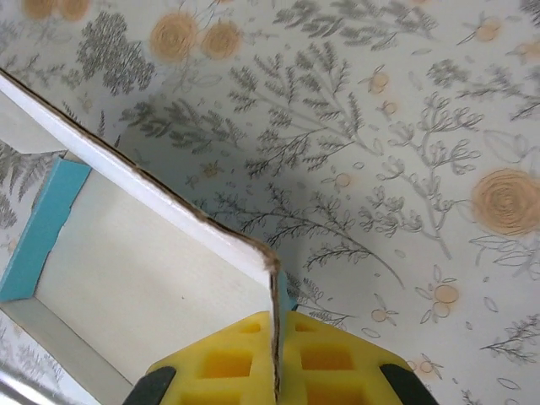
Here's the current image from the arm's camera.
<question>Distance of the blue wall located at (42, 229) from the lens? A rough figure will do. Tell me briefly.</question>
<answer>25 cm, roughly.</answer>
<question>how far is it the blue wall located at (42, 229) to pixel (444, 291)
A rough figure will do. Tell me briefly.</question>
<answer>Close to 29 cm.</answer>
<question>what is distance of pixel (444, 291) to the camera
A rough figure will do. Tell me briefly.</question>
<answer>The camera is 20 cm from pixel (444, 291).</answer>
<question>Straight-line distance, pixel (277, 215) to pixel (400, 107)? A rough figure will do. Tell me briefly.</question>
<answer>It comes to 11 cm.</answer>
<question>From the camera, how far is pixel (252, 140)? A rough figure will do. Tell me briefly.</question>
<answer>Maybe 24 cm.</answer>
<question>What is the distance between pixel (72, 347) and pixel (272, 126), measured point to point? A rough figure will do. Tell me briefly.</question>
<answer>About 23 cm.</answer>
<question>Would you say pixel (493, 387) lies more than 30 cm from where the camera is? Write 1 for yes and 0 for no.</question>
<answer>0</answer>
